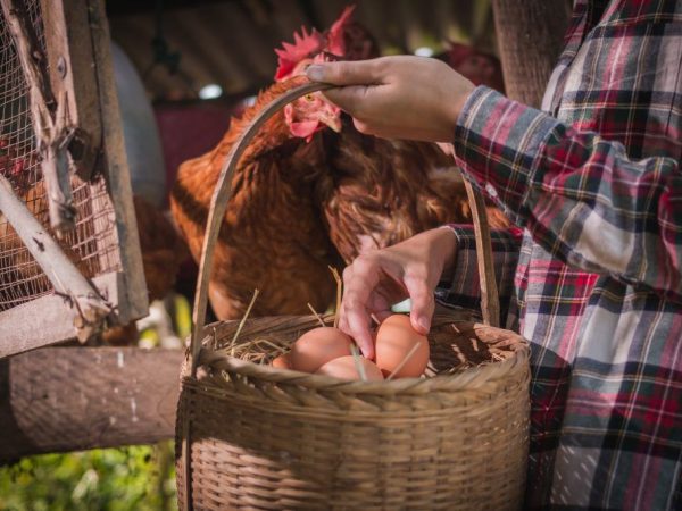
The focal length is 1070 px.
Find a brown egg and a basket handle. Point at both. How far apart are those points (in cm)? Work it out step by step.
Brown egg: at (350, 369), depth ≈ 78.4 cm
Basket handle: at (226, 194), depth ≈ 75.3 cm
Gap in the image plane ≈ 15.3 cm
Depth gap = 78.4 - 75.3 = 3.1 cm
Distance = √(gap in the image plane² + depth gap²) = √(15.3² + 3.1²) = 15.6 cm
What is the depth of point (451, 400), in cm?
70.7
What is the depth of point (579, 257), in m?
0.719
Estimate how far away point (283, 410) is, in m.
0.700
